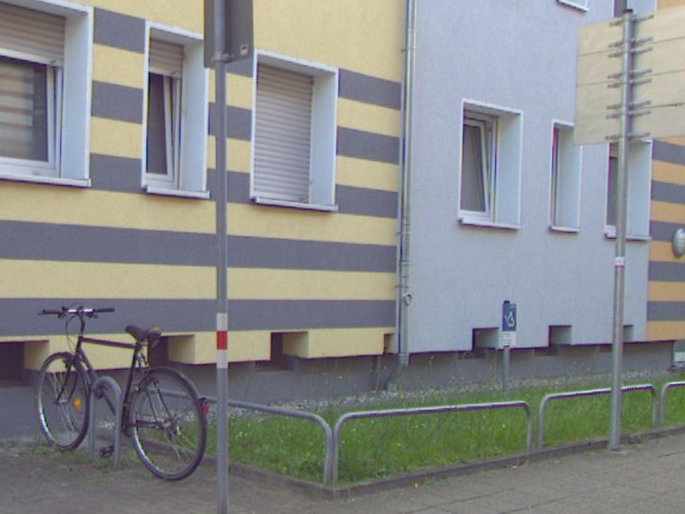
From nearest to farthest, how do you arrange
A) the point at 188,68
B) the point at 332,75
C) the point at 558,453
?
1. the point at 558,453
2. the point at 188,68
3. the point at 332,75

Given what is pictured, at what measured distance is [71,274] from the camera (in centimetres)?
779

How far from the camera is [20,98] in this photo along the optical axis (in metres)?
7.93

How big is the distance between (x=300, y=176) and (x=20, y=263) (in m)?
3.73

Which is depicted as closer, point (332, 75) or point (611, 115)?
point (611, 115)

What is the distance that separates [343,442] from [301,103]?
4.26 meters

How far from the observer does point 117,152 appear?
26.7ft

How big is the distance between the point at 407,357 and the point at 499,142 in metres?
3.40

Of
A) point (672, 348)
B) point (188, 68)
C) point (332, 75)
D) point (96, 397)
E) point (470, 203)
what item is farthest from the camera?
point (672, 348)

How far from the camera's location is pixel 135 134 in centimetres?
828

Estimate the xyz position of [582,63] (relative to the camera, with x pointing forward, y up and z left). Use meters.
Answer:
(9.66, 1.60, -2.00)

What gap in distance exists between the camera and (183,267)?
8.77m

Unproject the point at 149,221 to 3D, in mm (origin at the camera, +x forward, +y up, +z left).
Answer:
(8453, 285, 1588)

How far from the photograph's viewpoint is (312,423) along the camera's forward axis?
316 inches

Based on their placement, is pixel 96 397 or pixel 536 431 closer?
pixel 96 397

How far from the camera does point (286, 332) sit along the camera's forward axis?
34.0 ft

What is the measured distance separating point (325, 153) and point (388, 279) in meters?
1.55

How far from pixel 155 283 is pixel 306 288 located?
205 cm

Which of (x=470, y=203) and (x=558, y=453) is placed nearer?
(x=558, y=453)

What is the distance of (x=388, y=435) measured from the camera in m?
7.97

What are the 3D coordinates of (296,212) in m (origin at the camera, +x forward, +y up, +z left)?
(10.03, 0.41, 0.46)

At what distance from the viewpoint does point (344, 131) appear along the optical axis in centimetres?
1056

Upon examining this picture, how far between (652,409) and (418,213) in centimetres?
295
